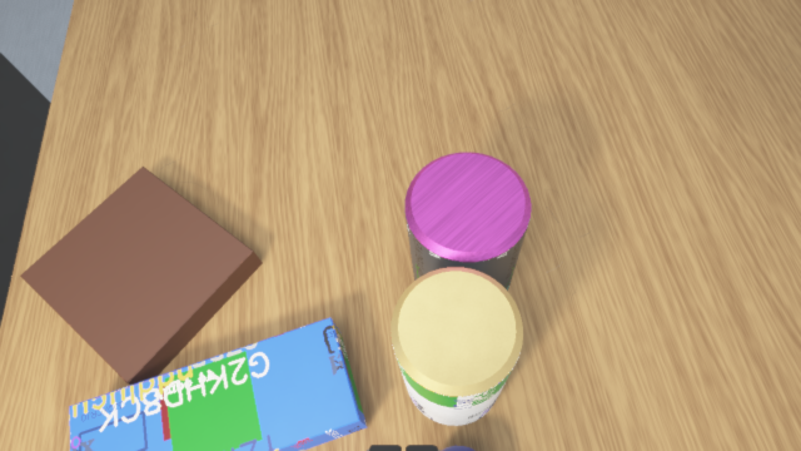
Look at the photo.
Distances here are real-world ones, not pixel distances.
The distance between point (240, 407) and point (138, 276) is 0.138 meters.
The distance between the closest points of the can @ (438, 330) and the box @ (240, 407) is 0.034 meters.
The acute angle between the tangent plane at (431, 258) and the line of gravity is 0 deg.
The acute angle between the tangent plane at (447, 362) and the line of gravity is 90 deg.
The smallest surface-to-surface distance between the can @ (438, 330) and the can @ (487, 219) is 0.008 meters.
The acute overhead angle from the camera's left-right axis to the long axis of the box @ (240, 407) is 18 deg.
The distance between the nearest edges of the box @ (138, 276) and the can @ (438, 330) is 0.139 meters.
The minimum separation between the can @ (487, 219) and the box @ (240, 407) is 0.065 meters.
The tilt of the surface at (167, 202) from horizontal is 0 deg.
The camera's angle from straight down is 28 deg.
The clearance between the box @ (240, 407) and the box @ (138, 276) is 0.006 meters.
